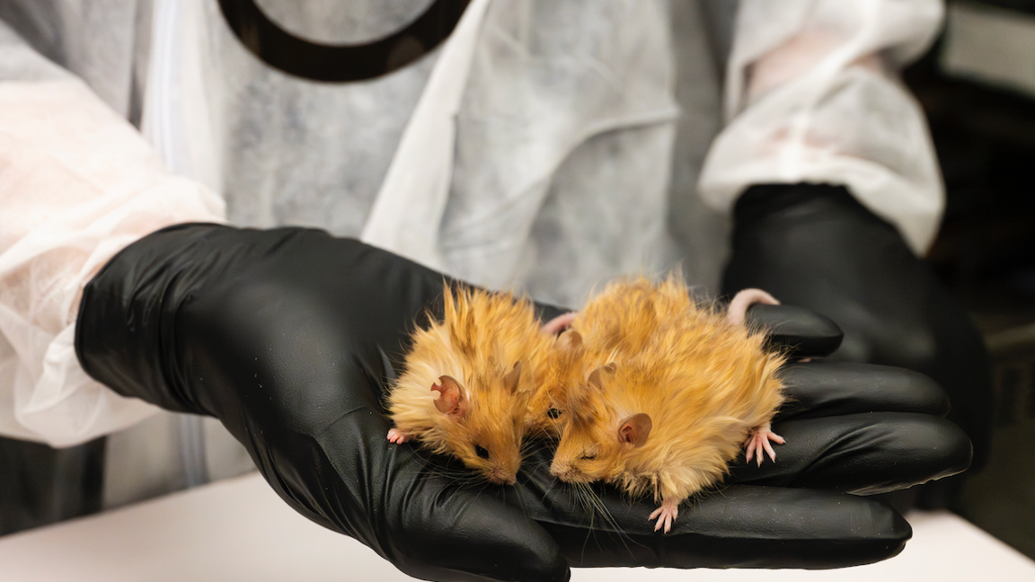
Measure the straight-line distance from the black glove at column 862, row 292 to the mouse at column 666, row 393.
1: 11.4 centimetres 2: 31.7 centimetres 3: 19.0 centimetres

1: 11.4 centimetres

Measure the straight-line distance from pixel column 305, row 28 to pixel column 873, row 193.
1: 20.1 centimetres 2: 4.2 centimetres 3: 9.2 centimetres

1: 20.1 centimetres

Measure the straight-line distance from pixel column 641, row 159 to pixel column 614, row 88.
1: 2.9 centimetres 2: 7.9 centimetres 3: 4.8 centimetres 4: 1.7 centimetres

1: 2.9 centimetres

